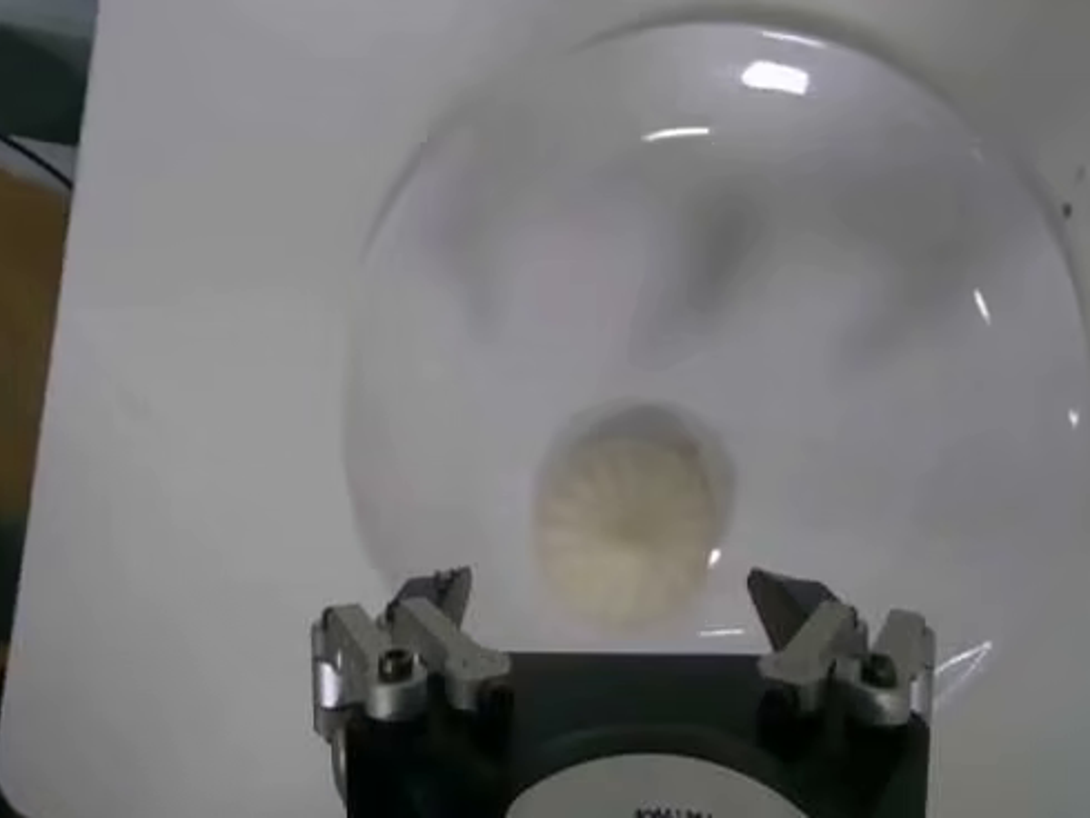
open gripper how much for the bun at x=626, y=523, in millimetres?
I'd estimate 83 mm.
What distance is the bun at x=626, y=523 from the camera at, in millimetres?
Close to 322 mm.
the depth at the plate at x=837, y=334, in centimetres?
The depth is 32 cm.
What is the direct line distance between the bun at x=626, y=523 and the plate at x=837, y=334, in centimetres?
Roughly 13 cm in a straight line.
